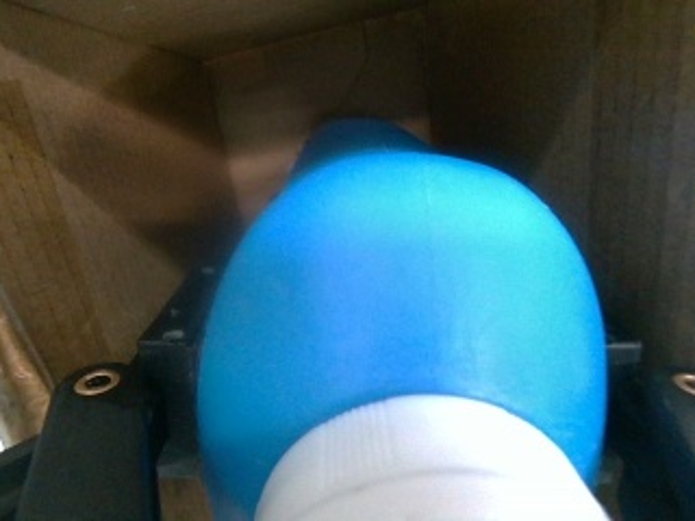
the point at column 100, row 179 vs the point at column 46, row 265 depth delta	2.2 cm
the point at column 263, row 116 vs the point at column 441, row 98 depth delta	2.7 cm
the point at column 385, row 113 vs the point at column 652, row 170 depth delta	13.5 cm
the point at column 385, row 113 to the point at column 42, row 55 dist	14.4 cm
